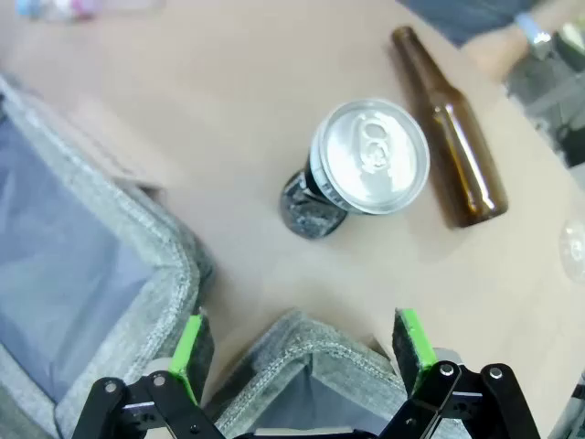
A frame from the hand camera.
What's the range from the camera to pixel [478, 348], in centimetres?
27 cm
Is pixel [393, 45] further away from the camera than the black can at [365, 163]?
yep
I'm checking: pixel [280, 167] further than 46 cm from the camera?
nope
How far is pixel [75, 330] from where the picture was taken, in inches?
8 in
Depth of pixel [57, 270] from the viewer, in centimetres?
22 cm
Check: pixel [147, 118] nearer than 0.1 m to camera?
nope
